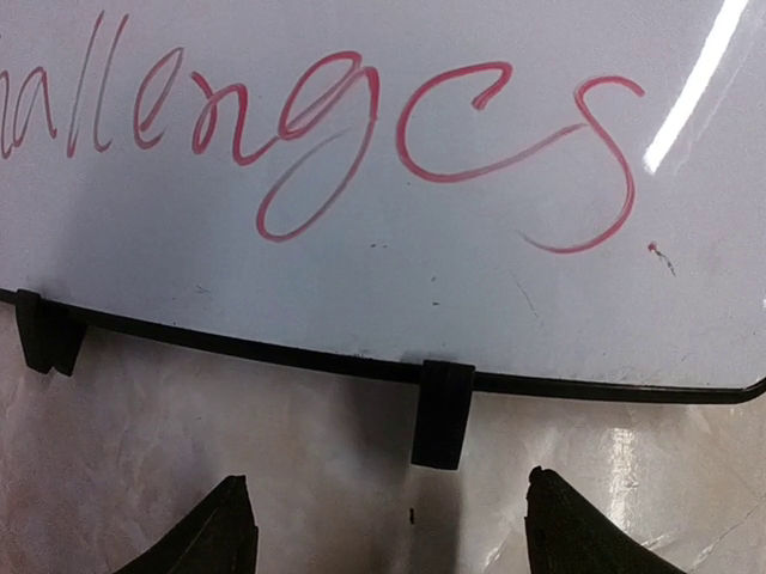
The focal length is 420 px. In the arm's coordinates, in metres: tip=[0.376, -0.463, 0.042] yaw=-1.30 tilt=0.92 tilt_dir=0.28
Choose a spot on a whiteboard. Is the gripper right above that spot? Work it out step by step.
Whiteboard: pixel (511, 188)
Spot straight below the gripper: (391, 494)
Error right in the picture ≈ 0.030 m
Error up in the picture ≈ 0.064 m
Picture right, in the arm's axes = (cos(yaw), sin(yaw)) = (cos(-1.30), sin(-1.30)) = (0.267, -0.964)
Picture up, in the arm's axes = (-sin(yaw), cos(yaw)) = (0.964, 0.267)
Move = error right × picture right + error up × picture up = 0.030 × (0.267, -0.964) + 0.064 × (0.964, 0.267) = (0.070, -0.012) m
Goal = tip + move = (0.376, -0.463) + (0.070, -0.012) = (0.446, -0.475) m
Distance to move = √(0.070² + (-0.012)²) = 0.071 m
Lined up (within 0.02 m)? 0.071 ≥ 0.02, so no
